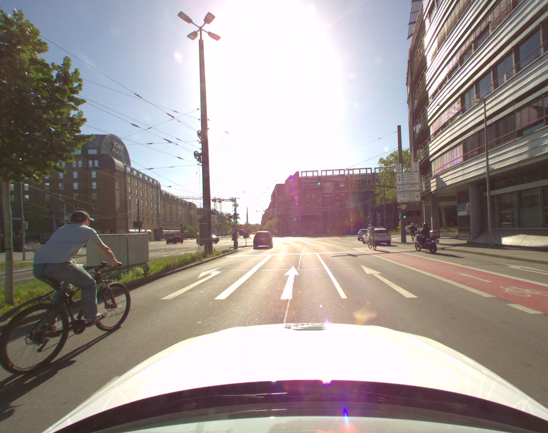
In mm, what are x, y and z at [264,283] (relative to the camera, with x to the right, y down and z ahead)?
(-252, 1898, 7143)

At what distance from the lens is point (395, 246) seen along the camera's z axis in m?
19.0

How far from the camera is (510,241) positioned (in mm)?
12743

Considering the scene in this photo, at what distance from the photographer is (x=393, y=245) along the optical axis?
785 inches

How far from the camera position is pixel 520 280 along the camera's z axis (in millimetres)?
6022

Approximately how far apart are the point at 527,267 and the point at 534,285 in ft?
10.8

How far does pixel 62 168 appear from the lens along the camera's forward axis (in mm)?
6093

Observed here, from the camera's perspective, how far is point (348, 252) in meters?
15.4

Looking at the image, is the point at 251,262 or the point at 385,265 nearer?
the point at 385,265

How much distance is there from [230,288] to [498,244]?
1615 centimetres

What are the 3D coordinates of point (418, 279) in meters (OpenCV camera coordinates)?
(4.16, 1.79, 6.70)

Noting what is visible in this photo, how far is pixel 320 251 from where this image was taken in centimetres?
1706

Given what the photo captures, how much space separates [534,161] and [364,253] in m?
9.38

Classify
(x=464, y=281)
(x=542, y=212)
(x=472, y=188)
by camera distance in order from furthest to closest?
(x=472, y=188) → (x=542, y=212) → (x=464, y=281)

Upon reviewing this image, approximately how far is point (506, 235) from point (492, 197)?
3436 millimetres

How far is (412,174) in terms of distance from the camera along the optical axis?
75.9 ft

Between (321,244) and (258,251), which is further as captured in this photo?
(321,244)

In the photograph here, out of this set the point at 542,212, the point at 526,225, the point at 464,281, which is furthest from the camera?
the point at 526,225

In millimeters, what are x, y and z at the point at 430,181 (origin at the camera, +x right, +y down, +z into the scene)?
(14783, -3295, 22267)

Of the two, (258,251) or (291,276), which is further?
(258,251)

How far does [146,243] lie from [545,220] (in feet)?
62.1

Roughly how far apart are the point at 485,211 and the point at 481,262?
944 cm

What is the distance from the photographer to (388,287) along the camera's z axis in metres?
6.01
